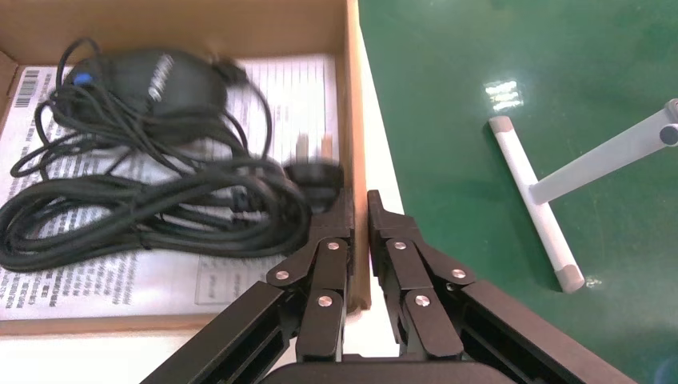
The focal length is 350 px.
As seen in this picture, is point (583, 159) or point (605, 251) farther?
point (605, 251)

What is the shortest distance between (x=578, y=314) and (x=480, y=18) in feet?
3.166

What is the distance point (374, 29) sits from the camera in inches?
44.90

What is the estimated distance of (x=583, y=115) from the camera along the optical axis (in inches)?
43.12

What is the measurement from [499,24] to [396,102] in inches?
19.06

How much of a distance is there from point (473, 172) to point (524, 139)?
8.09 inches

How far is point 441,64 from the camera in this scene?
111.8 cm

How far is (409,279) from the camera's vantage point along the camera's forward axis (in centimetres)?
9.5

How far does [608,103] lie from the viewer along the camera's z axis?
1.113m

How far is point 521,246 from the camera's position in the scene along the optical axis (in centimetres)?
95.8

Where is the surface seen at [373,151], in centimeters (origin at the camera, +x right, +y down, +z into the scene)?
(2.2, -3.0, 23.3)

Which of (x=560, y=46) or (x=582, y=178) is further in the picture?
(x=560, y=46)

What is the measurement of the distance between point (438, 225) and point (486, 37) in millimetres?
678

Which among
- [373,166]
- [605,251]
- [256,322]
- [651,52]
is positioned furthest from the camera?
[651,52]

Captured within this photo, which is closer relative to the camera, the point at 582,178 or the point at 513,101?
the point at 582,178

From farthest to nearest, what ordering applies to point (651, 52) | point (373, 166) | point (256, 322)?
point (651, 52) → point (373, 166) → point (256, 322)

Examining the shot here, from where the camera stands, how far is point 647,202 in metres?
1.016

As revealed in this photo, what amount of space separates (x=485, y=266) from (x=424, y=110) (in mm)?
491

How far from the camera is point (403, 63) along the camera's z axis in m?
1.111

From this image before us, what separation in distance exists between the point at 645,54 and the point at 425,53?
76.6 centimetres

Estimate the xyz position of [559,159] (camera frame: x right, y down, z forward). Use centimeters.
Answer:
(65.8, -11.0, 104.4)

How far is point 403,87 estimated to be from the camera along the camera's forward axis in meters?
1.086

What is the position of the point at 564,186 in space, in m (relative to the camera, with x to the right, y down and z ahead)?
(0.542, -0.022, 0.842)
